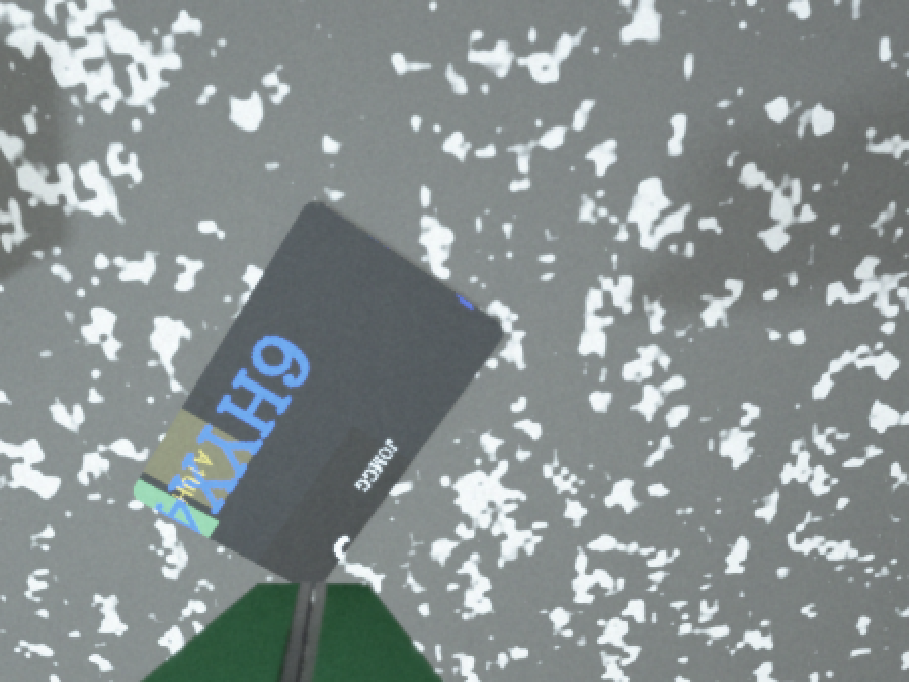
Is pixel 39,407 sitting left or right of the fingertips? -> Left.
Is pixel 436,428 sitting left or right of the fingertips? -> Right.
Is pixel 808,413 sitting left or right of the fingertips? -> Right.
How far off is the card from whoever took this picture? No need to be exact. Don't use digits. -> Sixteen centimetres.
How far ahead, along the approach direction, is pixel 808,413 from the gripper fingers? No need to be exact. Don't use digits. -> Seven centimetres.
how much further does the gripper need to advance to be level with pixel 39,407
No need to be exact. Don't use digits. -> Seven centimetres.
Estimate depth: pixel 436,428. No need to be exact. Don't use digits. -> Seventeen centimetres.
